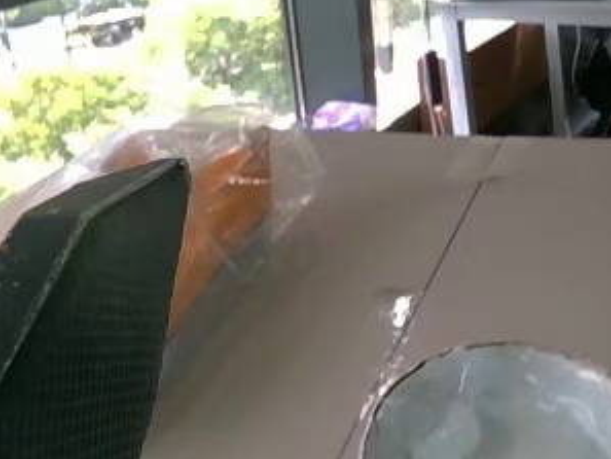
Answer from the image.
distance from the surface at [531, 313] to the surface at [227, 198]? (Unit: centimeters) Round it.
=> 20
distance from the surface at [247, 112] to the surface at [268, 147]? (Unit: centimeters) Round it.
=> 5
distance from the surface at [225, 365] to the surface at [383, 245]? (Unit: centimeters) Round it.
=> 15
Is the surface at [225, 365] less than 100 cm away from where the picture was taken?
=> yes
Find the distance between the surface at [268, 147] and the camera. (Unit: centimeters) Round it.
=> 57
